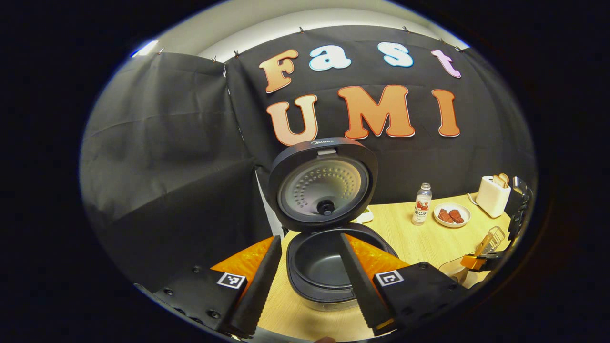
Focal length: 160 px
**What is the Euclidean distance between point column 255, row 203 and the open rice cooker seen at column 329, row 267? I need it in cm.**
86.9

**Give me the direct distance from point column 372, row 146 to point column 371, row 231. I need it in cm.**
48.7

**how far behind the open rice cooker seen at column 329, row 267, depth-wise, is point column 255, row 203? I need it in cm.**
75.3

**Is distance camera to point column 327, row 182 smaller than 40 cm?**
Yes

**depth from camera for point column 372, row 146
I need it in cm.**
67.3

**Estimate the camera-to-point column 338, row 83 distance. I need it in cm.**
63.4

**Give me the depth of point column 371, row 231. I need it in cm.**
33.4

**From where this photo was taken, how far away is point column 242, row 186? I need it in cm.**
93.6

